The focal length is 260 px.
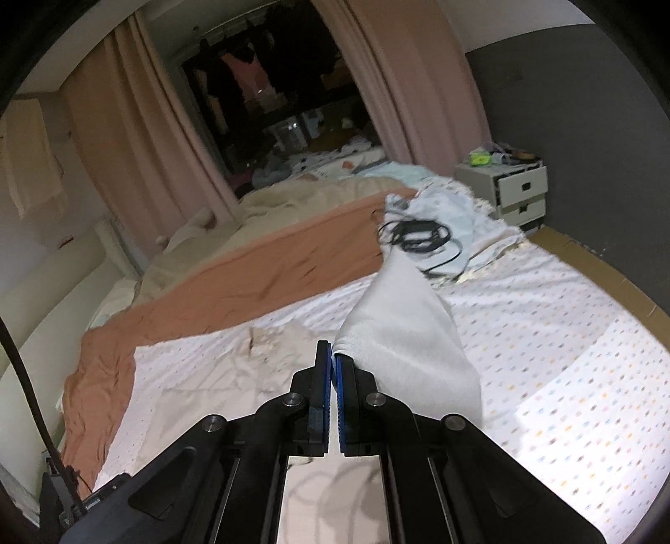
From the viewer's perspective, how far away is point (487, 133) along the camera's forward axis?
54.84 inches

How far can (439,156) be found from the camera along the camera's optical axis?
1416 mm

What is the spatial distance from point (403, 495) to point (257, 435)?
46 mm

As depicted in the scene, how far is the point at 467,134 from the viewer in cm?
138.3

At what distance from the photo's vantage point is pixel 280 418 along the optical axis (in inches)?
3.01

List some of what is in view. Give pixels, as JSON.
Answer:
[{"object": "shirt", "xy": [235, 377]}]

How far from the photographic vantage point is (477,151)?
1408 millimetres

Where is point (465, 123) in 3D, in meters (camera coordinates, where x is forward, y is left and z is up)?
(1.349, -0.895, 1.031)

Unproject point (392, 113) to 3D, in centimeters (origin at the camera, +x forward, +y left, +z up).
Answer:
(127.1, -35.2, 95.7)

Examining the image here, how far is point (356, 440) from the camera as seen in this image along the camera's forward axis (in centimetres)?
7.3

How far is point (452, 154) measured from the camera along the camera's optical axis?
1423 millimetres

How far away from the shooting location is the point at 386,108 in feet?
4.102

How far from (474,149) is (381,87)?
76.5 centimetres
